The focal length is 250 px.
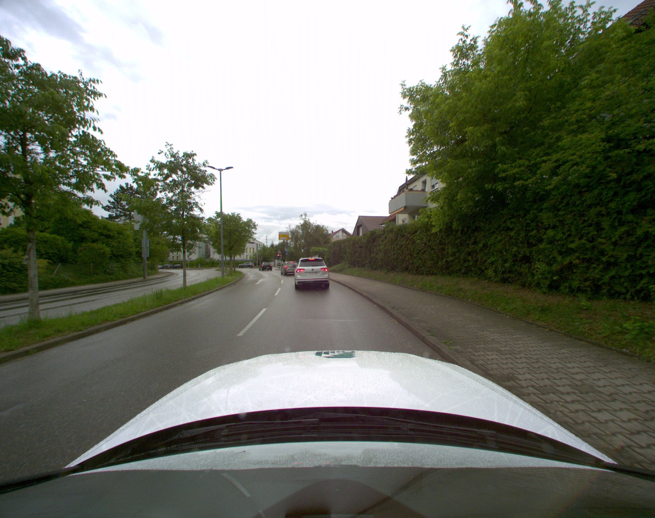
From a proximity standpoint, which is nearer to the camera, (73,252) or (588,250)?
(588,250)

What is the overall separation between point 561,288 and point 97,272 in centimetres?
2859

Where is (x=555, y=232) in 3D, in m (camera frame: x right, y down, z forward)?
(4.67, -0.51, 5.13)

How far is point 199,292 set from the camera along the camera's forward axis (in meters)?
11.5

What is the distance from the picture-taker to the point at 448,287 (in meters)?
8.58

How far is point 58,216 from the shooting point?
4.97 meters

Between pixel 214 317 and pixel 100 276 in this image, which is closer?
pixel 214 317

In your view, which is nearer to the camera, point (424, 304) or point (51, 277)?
point (424, 304)

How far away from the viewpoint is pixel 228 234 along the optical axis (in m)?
22.1

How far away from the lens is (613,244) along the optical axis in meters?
4.19

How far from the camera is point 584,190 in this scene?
477cm

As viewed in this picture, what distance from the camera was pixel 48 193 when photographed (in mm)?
5678

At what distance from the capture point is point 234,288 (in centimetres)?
1433

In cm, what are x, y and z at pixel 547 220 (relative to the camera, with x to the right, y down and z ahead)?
(471, -81, 536)

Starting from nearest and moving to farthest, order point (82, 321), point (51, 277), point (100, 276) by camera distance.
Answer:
point (82, 321) → point (51, 277) → point (100, 276)

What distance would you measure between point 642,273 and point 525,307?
189 cm

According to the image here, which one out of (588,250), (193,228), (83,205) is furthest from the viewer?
(193,228)

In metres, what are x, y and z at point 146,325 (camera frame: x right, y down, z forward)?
(-4.66, 1.67, 6.15)

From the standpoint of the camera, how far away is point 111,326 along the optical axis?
6.05 metres

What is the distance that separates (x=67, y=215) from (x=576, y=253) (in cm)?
1018

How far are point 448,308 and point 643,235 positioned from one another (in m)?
3.61

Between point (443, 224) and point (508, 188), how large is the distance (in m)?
2.50

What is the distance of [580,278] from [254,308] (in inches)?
316
